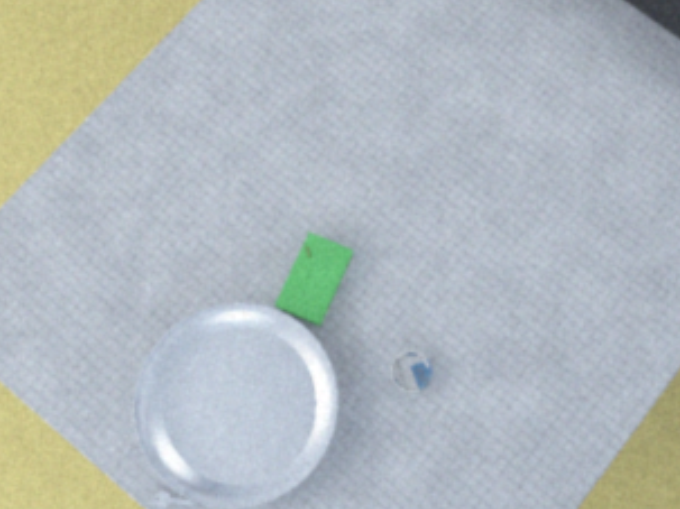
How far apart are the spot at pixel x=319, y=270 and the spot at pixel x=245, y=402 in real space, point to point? about 190 mm
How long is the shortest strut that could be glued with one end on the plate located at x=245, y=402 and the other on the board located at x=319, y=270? about 9 mm
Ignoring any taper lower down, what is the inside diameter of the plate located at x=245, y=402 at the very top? about 243 mm
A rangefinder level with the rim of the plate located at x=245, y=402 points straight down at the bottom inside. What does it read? about 31 mm
